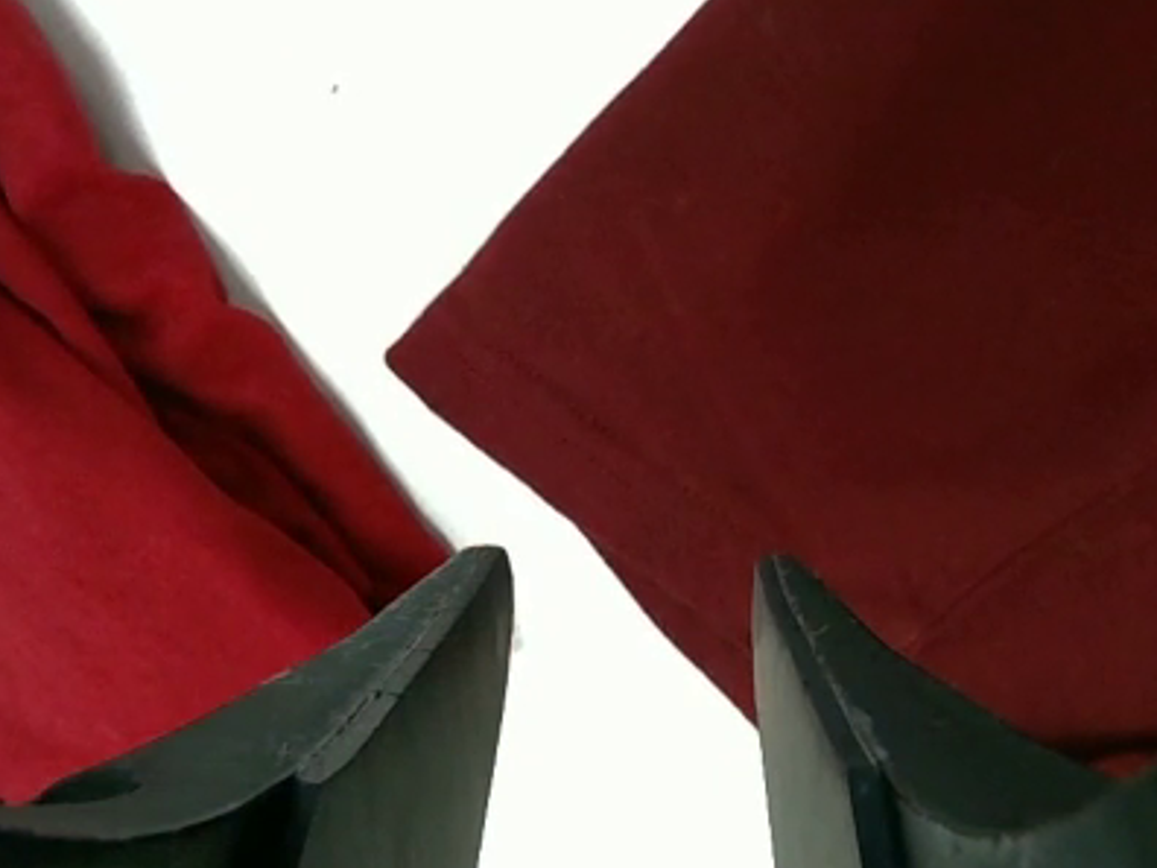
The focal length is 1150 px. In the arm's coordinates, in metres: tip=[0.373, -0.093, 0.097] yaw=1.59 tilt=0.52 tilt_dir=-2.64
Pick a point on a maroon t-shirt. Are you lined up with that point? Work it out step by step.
Maroon t-shirt: pixel (1097, 252)
Going straight down, the gripper lands at: (745, 378)
Offset right in the image ≈ 0.059 m
Offset up in the image ≈ 0.029 m
Image right, in the arm's axes = (cos(yaw), sin(yaw)) = (cos(1.59), sin(1.59)) = (-0.019, 1.000)
Image up, in the arm's axes = (-sin(yaw), cos(yaw)) = (-1.000, -0.019)
Move = offset right · image right + offset up · image up = 0.059 · (-0.019, 1.000) + 0.029 · (-1.000, -0.019) = (-0.030, 0.058) m
Target = tip + move = (0.373, -0.093) + (-0.030, 0.058) = (0.343, -0.035) m
Distance to move = √((-0.030)² + 0.058²) = 0.065 m
Lined up (within 0.02 m)? 0.065 ≥ 0.02, so no
